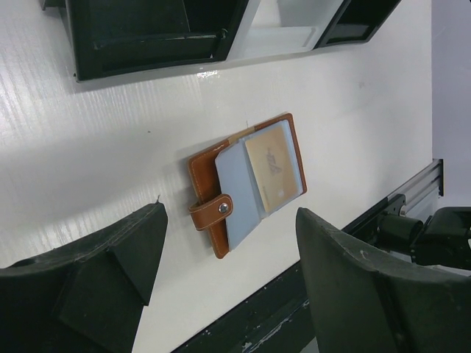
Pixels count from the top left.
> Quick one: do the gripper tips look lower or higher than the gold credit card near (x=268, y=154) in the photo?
The gripper tips are lower in the photo.
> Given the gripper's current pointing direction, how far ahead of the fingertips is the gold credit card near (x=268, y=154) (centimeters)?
Roughly 13.9 centimeters ahead of the tips.
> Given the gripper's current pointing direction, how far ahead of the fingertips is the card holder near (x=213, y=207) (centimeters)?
Roughly 5.1 centimeters ahead of the tips.
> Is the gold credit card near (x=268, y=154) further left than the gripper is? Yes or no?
No.
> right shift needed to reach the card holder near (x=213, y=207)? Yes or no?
No.
